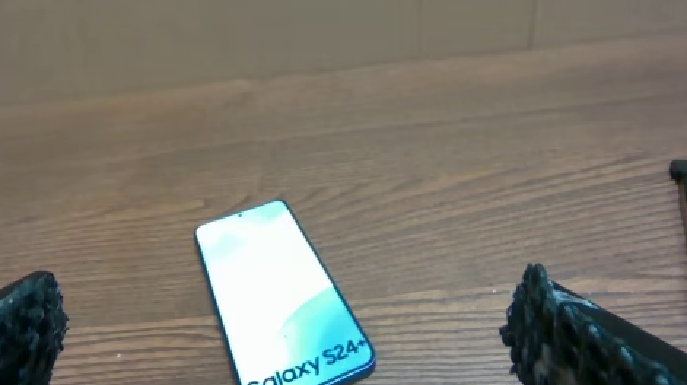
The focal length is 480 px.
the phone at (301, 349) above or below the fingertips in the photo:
below
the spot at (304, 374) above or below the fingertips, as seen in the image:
below
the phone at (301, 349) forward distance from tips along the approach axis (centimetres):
11.2
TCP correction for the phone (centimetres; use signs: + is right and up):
(+0.4, -15.3)
